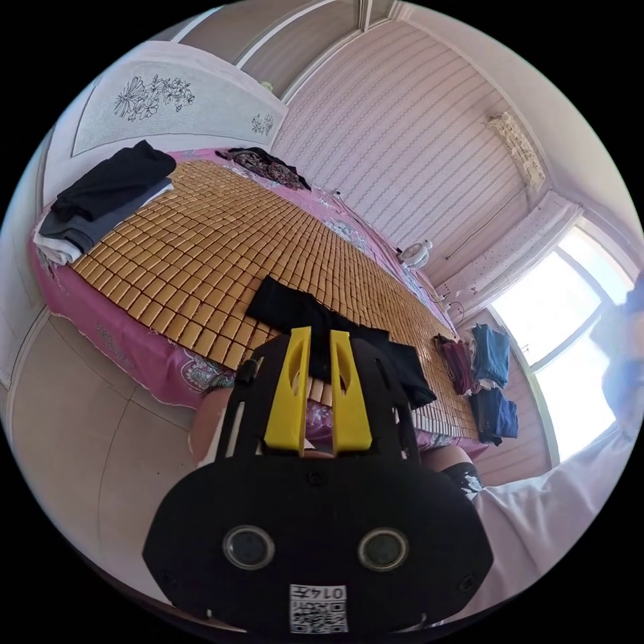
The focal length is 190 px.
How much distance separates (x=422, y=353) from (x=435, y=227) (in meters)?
1.831

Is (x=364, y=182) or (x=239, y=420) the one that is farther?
(x=364, y=182)

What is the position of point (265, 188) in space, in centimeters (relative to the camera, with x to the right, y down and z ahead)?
(-27.5, -66.3, 73.2)

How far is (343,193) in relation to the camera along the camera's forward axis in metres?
1.647

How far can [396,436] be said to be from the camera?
61 mm

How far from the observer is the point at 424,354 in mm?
681

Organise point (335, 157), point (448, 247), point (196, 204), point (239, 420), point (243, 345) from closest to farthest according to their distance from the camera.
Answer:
point (239, 420) → point (243, 345) → point (196, 204) → point (335, 157) → point (448, 247)

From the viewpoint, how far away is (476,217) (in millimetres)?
1486

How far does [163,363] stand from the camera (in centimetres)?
21.8

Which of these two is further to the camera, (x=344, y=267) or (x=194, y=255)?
(x=344, y=267)

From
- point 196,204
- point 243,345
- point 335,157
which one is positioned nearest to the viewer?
point 243,345

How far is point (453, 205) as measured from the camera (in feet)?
4.876

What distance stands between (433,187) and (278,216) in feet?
6.019

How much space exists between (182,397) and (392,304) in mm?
780

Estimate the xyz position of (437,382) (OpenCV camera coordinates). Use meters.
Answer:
(0.429, 0.206, 0.621)

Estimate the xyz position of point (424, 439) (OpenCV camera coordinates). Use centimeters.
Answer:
(29.3, 32.2, 44.2)

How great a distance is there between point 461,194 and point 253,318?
2368mm

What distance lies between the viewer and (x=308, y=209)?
87.1 centimetres

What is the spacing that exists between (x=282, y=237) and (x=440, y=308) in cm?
147.0

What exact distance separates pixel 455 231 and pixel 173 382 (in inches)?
101.47

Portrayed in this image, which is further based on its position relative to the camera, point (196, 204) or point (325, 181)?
point (325, 181)

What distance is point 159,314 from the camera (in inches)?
8.31

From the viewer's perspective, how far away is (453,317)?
5.636ft
